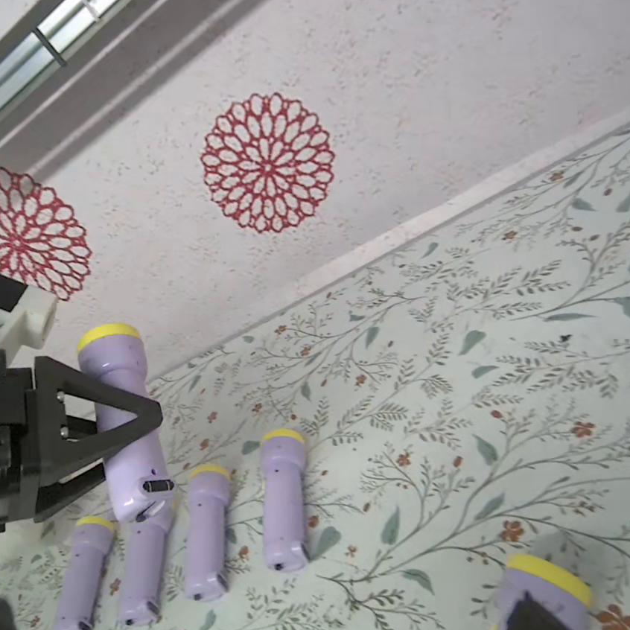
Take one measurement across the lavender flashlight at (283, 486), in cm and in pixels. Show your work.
Physical size ≈ 12.2 cm
Opposite edges: (282, 429), (285, 571)
Size in pixels = √((285 - 282)² + (571 - 429)²) = 142 px
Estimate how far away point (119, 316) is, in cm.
78.6
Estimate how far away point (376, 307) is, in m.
0.60
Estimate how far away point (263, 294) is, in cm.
76.1
